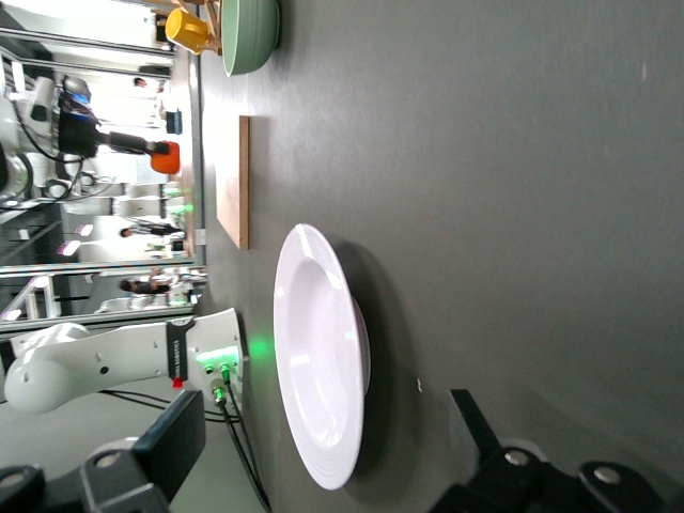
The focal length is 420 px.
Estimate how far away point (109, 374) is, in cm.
74.8
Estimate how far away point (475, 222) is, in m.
0.211
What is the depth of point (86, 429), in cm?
86.7
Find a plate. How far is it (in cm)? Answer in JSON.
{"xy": [319, 328], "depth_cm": 39.7}
